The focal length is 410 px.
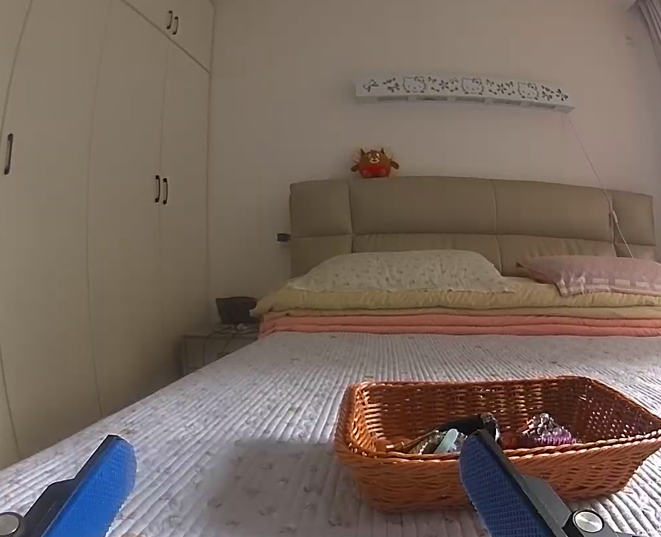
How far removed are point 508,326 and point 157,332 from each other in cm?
139.5

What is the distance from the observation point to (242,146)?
2.14 m

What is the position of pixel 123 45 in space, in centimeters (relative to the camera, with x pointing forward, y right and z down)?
(137.6, -83.7, -98.7)

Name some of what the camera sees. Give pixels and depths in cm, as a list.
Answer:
- brown wicker basket [590,470]: 23.4 cm

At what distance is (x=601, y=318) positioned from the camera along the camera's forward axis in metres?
1.11

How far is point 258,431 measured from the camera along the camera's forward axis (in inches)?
17.26

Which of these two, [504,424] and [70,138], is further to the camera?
[70,138]

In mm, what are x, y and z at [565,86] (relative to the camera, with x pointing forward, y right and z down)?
(1843, 1317, -1065)

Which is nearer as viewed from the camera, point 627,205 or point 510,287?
point 510,287

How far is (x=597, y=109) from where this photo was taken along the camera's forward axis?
181.0 centimetres

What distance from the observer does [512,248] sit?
66.79 inches

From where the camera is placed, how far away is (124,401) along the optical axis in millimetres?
1368

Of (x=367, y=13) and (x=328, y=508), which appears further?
(x=367, y=13)

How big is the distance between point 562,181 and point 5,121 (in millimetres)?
2351

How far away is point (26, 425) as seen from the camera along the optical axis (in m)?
0.88

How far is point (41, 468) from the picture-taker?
0.29m

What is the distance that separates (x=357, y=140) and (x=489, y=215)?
75.8cm

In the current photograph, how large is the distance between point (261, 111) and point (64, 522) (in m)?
2.29
